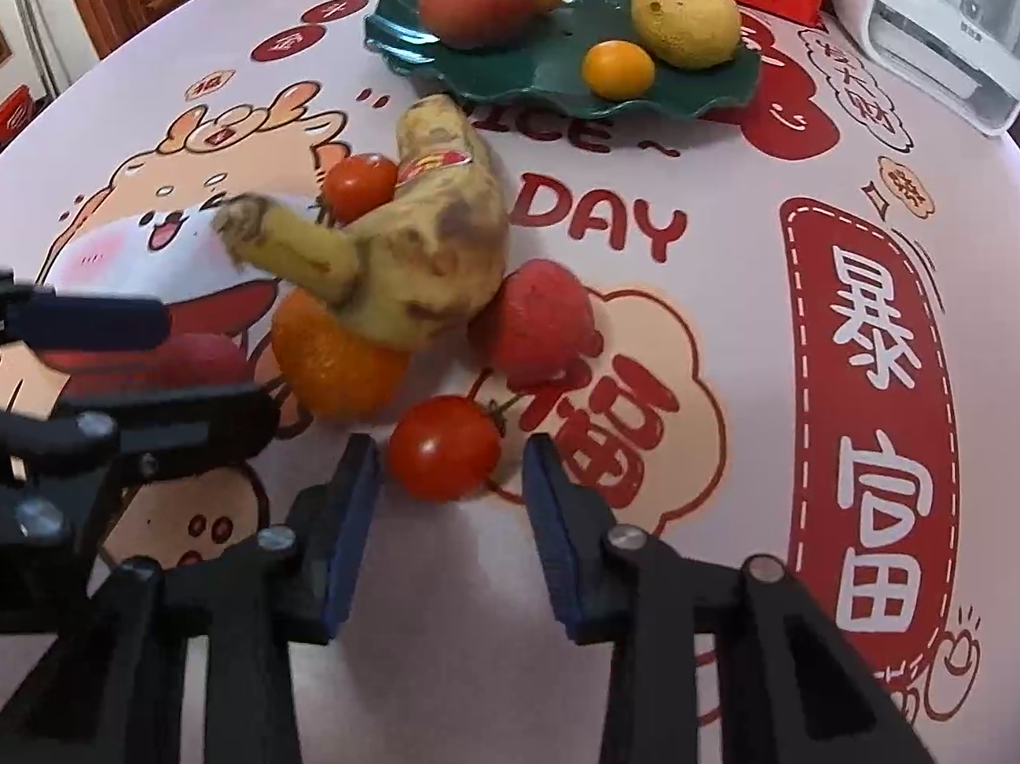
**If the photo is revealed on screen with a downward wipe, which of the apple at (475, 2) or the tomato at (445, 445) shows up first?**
the apple

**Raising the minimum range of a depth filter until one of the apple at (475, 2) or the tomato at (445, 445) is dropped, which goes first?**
the tomato

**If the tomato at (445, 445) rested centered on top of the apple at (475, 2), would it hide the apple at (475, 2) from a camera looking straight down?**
no

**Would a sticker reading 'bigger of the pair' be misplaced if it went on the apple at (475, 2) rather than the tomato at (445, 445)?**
no

